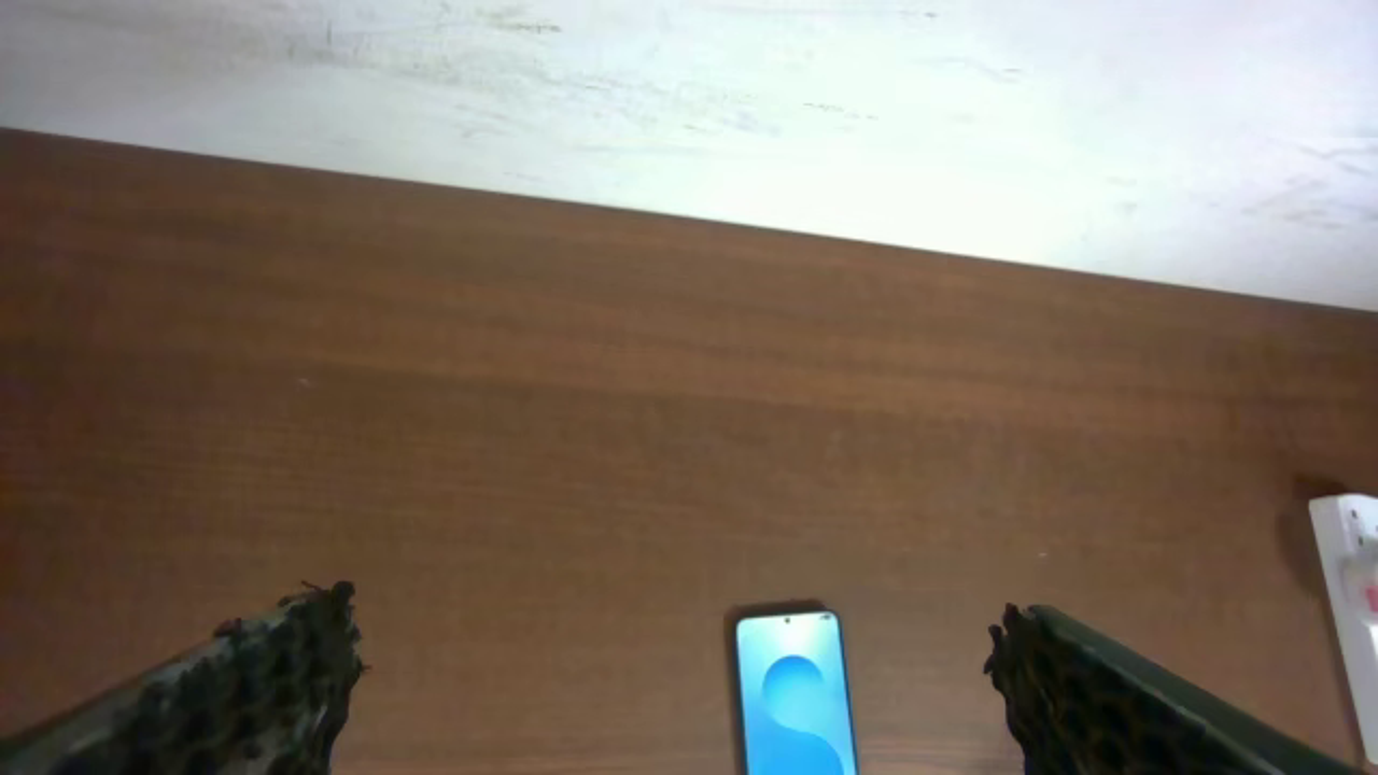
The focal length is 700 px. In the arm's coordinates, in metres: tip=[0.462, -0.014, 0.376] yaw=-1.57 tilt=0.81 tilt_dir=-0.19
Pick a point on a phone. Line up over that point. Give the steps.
Phone: pixel (786, 644)
Spot straight below the gripper: (572, 635)
Error right in the image ~ 0.143 m
Error up in the image ~ -0.005 m
Image right, in the arm's axes = (cos(yaw), sin(yaw)) = (cos(-1.57), sin(-1.57)) = (0.001, -1.000)
Image up, in the arm's axes = (-sin(yaw), cos(yaw)) = (1.000, 0.001)
Move = error right * image right + error up * image up = 0.143 * (0.001, -1.000) + (-0.005) * (1.000, 0.001) = (-0.005, -0.143) m
Target = tip + move = (0.462, -0.014) + (-0.005, -0.143) = (0.457, -0.157) m
Distance to move = sqrt((-0.005)**2 + (-0.143)**2) = 0.143 m
Lined up before moving (within 0.02 m)? 0.143 >= 0.02, so no
